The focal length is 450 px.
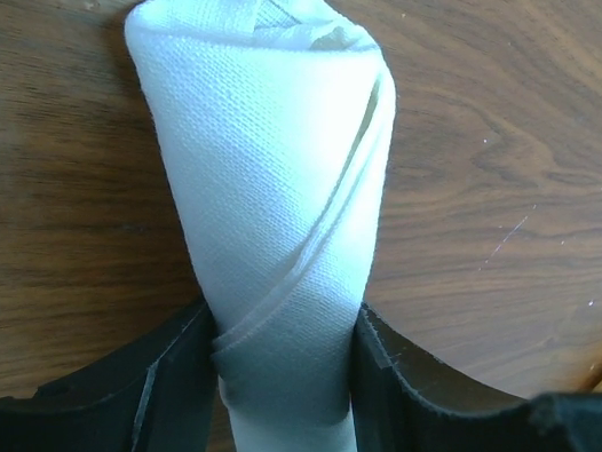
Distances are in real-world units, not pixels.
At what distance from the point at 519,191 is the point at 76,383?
0.204m

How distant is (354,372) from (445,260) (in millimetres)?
104

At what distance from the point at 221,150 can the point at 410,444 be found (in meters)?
0.067

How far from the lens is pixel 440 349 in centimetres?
24.7

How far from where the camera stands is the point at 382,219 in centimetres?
17.6

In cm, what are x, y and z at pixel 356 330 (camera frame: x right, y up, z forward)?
(1.5, -2.8, 11.8)

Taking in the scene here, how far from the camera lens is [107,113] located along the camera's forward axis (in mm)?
110

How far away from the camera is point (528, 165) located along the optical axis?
0.680ft

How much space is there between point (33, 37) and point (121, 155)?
0.105ft

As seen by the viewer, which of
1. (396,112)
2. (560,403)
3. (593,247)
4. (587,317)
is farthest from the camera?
(587,317)

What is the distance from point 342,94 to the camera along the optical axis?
0.101 meters

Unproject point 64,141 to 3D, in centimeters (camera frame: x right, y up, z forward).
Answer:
(-5.7, 2.1, 10.9)

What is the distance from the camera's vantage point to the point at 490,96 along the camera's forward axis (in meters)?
0.174

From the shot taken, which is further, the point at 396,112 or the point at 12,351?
the point at 396,112

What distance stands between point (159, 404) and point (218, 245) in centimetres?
3.9

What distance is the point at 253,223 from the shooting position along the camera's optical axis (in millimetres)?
104

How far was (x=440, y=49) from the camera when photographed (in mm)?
151

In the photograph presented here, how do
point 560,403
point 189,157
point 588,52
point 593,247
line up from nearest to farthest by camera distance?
point 560,403
point 189,157
point 588,52
point 593,247

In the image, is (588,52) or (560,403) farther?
(588,52)

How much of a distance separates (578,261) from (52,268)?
29.8 cm

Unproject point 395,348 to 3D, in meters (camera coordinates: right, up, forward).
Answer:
(0.020, -0.026, 0.095)

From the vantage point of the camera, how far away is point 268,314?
11.3 centimetres

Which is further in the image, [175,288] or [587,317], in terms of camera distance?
[587,317]
